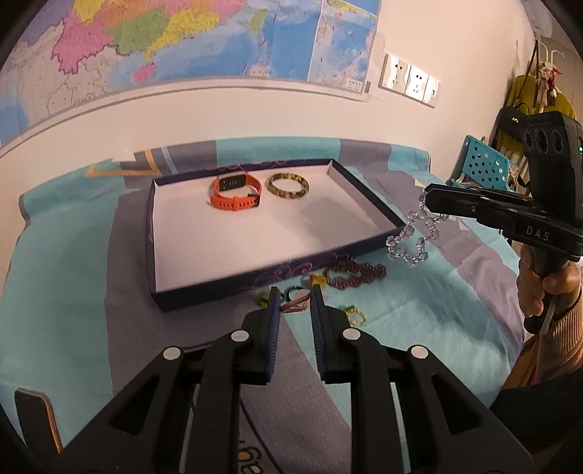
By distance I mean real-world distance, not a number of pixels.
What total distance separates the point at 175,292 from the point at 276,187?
0.677 feet

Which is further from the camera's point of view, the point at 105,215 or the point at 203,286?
the point at 105,215

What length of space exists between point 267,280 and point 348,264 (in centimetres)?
9.6

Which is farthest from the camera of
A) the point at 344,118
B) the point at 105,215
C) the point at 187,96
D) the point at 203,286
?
the point at 344,118

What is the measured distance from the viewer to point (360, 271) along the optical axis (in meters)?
0.239

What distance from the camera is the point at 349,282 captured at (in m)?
0.227

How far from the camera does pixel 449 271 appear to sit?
0.261m

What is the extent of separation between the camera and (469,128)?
0.623 metres

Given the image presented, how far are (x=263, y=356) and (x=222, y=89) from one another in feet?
1.212

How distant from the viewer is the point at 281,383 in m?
0.145

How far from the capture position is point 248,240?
0.807ft

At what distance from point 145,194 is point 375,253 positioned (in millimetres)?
334

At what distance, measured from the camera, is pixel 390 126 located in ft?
1.580

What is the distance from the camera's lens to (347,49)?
30.8 cm

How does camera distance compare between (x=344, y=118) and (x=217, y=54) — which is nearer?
(x=217, y=54)

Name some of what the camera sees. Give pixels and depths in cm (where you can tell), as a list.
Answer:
- small pink bracelet (293, 305)
- blue crate (485, 164)
- dark red bead bracelet (359, 274)
- amber bangle (288, 186)
- phone (36, 419)
- dark blue box (255, 277): 19.0 cm

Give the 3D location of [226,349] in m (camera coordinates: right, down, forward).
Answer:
(-0.024, 0.041, 0.070)

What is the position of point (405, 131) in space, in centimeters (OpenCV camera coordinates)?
(30.8, -28.6, 51.3)
